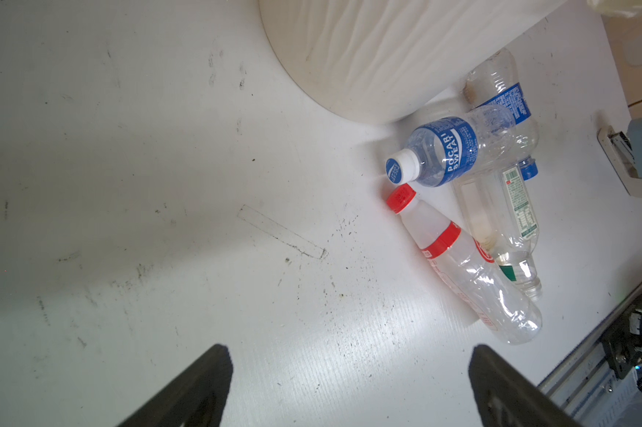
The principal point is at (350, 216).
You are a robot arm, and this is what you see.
[request] What move, in m along the camera axes (x right, y up, z forward), would bring the gripper's fingertips exactly to the blue-capped bottle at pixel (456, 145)?
[reply] (0.101, 0.117, 0.142)
